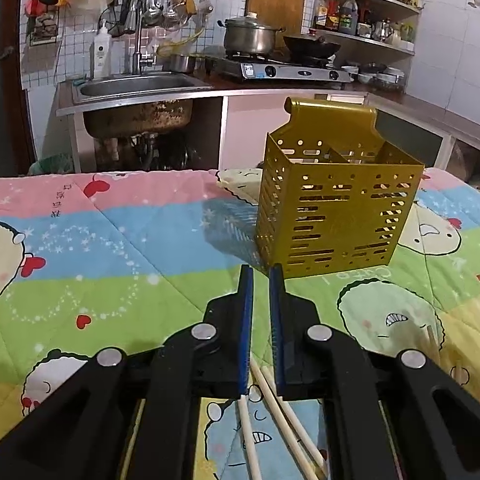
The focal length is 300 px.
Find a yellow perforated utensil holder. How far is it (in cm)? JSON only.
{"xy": [338, 189], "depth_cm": 25.9}
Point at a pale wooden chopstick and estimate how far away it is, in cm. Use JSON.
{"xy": [267, 375], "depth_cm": 20.3}
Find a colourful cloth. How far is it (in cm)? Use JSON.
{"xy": [9, 280], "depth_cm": 22.2}
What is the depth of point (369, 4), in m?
1.653
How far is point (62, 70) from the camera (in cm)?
110.0
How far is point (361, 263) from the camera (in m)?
0.318
